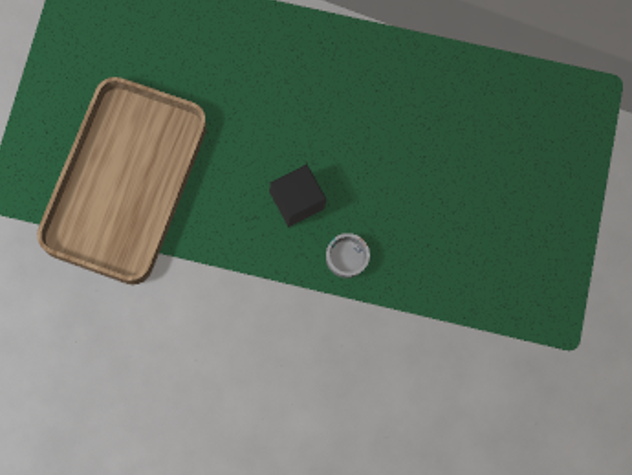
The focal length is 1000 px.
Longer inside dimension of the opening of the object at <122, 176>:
16.7 cm
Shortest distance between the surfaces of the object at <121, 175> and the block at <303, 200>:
7.5 cm
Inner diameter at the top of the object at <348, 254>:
3.2 cm
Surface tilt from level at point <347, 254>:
1°
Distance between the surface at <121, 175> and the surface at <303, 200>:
17.2 cm
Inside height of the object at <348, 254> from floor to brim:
1.3 cm
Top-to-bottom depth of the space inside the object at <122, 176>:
2.0 cm
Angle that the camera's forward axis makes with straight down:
13°
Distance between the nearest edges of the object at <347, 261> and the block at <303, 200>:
3.0 cm
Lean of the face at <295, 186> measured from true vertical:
90°
